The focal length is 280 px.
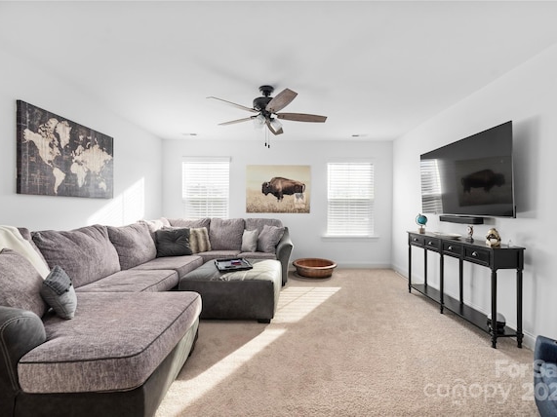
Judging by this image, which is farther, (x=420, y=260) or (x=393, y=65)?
(x=420, y=260)

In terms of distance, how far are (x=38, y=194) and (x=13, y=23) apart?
1.37m

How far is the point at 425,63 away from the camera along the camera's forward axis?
7.88 ft

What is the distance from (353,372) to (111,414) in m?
1.50

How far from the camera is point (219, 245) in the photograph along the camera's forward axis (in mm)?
4756

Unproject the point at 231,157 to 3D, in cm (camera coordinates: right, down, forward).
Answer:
(-90, -99, 536)

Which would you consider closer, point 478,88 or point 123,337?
point 123,337

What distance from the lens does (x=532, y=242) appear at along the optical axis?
2318mm

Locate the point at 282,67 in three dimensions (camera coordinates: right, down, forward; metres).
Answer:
(0.04, -1.26, 2.46)

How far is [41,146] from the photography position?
8.57 ft

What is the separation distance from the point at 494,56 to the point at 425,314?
2.59 meters

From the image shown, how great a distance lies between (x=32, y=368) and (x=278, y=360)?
1.48m

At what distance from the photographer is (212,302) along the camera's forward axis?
112 inches

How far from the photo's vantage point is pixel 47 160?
2682 mm

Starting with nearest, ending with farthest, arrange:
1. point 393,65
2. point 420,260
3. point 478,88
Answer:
point 393,65
point 478,88
point 420,260

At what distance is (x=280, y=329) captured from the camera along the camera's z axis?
269 cm

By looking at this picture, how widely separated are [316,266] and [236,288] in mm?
2522

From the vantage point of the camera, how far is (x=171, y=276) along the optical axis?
2.95m

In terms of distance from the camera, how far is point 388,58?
91.7 inches

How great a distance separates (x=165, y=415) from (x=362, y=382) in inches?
49.3

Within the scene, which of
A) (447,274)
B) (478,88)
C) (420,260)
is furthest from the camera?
(420,260)

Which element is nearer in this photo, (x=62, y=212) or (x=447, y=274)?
(x=62, y=212)

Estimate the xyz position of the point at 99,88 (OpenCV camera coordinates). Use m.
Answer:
(-1.92, -1.30, 3.01)
